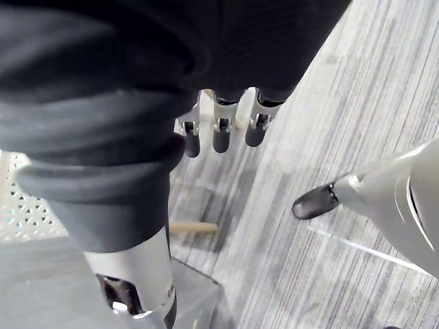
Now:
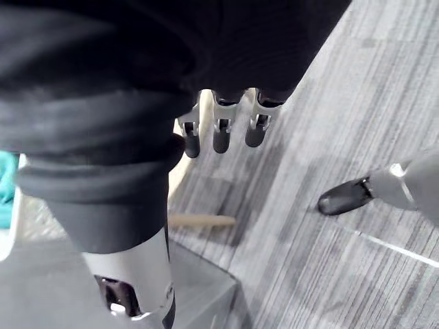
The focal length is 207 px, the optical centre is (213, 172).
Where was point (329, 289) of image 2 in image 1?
[306, 290]
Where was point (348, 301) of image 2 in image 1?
[323, 302]
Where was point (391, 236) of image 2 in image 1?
[359, 237]
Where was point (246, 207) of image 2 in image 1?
[227, 213]
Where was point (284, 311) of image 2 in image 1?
[265, 314]
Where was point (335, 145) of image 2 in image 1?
[305, 153]
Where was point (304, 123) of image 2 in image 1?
[277, 133]
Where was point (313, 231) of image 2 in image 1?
[289, 234]
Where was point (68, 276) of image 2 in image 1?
[48, 284]
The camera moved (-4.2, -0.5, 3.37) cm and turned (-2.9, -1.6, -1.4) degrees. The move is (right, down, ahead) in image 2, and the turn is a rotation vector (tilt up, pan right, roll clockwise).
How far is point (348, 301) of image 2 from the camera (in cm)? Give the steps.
Same point in image 1: (323, 302)
Lens distortion: small
Without the rotation = (323, 302) rotated by (2.9, 1.6, 1.4) degrees = (324, 292)
Disparity in x = 324 − 348 = -24 px
Pixels from centre = 324 − 213 = 111 px
Depth = (focal length × move right − pixels from centre × move ahead) ÷ disparity = (207 × (-4.2) − 111 × 3.37) ÷ (-24) = (-869.4 − 374.07) ÷ (-24) = -1243.47 ÷ (-24) = 51.8 cm
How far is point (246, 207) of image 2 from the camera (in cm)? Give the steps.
Same point in image 1: (227, 213)
Lens distortion: small
Without the rotation = (227, 213) rotated by (2.9, 1.6, 1.4) degrees = (232, 203)
Disparity in x = 232 − 246 = -14 px
Pixels from centre = 232 − 213 = 19 px
Depth = (focal length × move right − pixels from centre × move ahead) ÷ disparity = (207 × (-4.2) − 19 × 3.37) ÷ (-14) = (-869.4 − 64.03) ÷ (-14) = -933.43 ÷ (-14) = 66.7 cm
